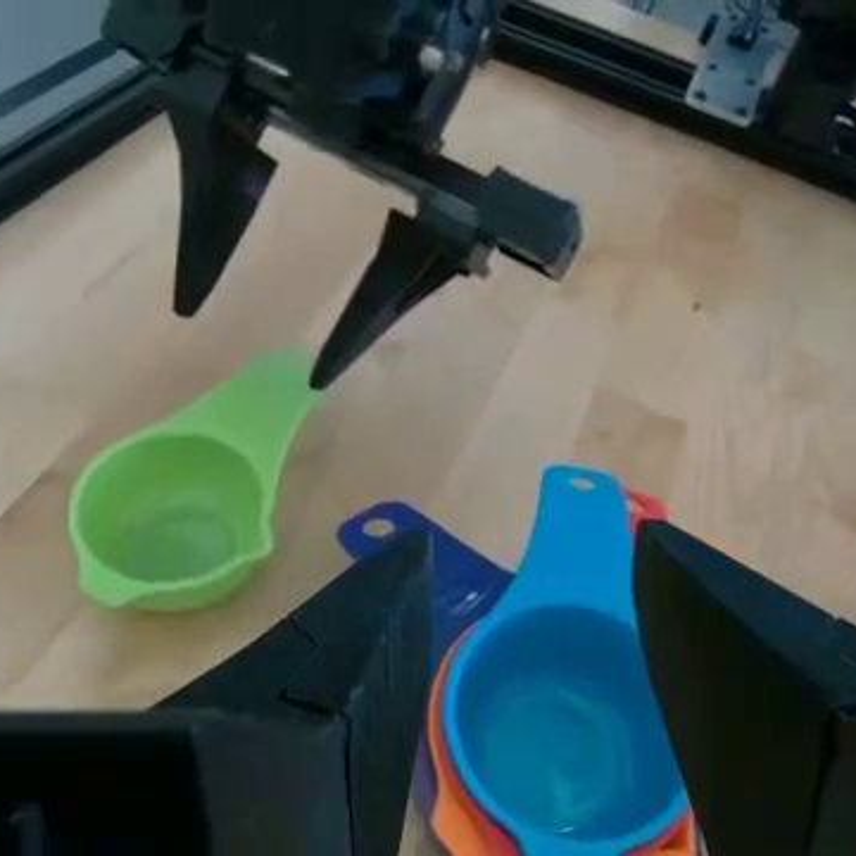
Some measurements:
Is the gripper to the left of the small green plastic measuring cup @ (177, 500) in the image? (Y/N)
N
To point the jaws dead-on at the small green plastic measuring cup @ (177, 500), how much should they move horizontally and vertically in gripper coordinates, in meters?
0.120 m to the left and 0.067 m down
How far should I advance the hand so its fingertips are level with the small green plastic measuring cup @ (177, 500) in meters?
0.167 m
